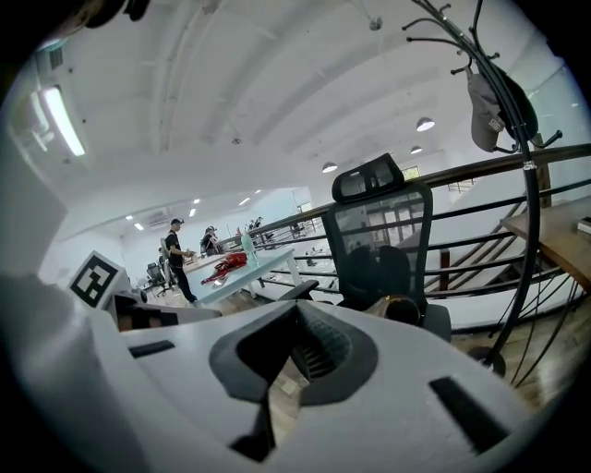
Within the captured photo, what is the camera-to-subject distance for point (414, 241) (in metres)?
0.436

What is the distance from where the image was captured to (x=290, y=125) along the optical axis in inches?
126.41

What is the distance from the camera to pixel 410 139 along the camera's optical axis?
10.743 ft

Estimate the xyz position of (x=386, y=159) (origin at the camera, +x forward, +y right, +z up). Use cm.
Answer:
(46.1, 35.9, 29.3)

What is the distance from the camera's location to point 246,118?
251.0cm

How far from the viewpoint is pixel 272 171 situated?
13.855ft

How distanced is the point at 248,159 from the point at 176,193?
6.914 ft

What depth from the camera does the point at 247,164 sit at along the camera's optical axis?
11.771 ft

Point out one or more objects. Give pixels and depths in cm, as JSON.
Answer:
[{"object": "chair", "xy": [379, 249], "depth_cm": 55.7}]

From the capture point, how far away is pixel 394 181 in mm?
458

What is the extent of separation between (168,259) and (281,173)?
3.960 meters

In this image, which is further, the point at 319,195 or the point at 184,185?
the point at 319,195

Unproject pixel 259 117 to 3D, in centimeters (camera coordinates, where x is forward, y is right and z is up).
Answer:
(263.7, -85.4, 267.4)

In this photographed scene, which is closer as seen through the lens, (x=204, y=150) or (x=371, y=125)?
(x=204, y=150)

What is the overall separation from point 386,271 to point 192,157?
3.999 meters

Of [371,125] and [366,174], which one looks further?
[371,125]

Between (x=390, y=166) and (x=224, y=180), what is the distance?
147.55 inches

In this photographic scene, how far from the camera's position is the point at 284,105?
2.504 m
